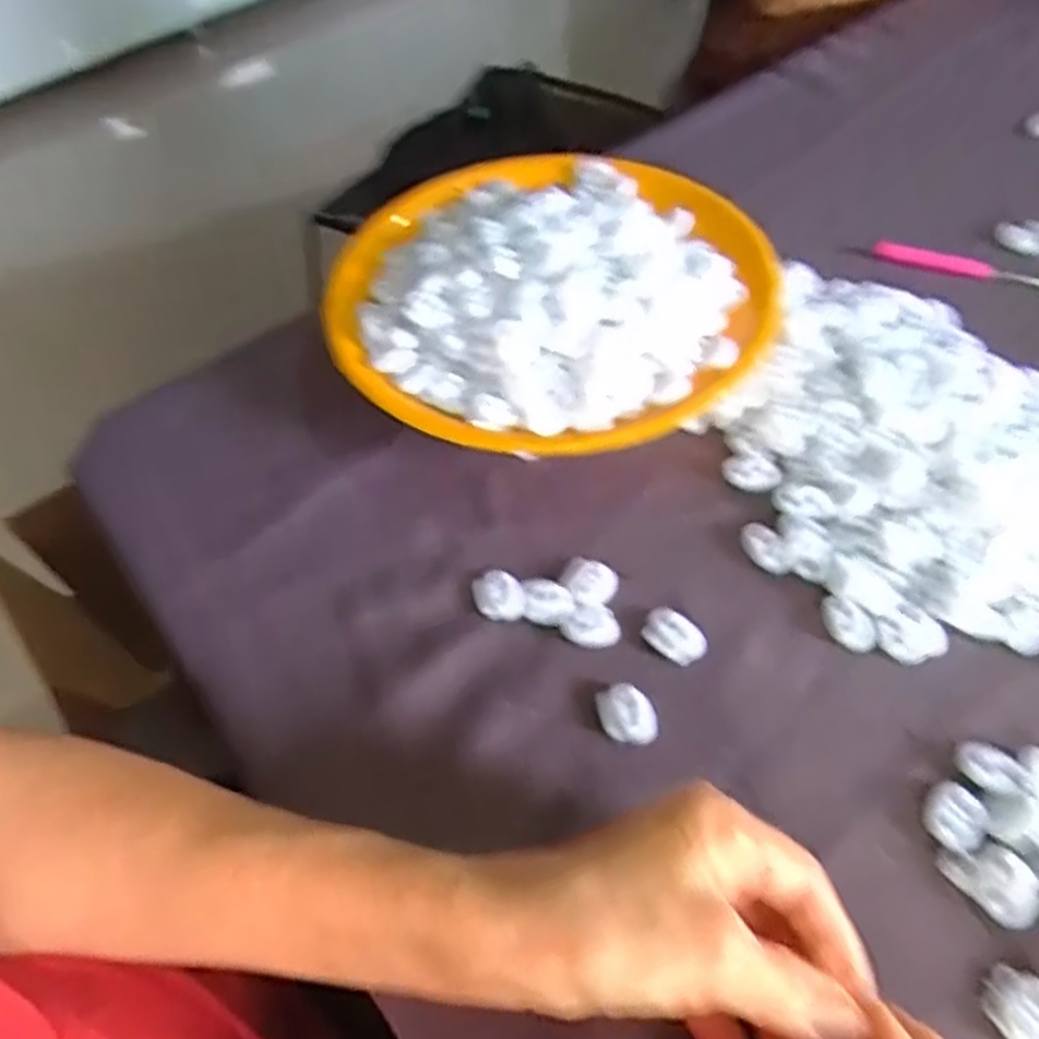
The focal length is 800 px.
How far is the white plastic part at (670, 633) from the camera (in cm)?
35.0
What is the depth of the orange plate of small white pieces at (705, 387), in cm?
44.3
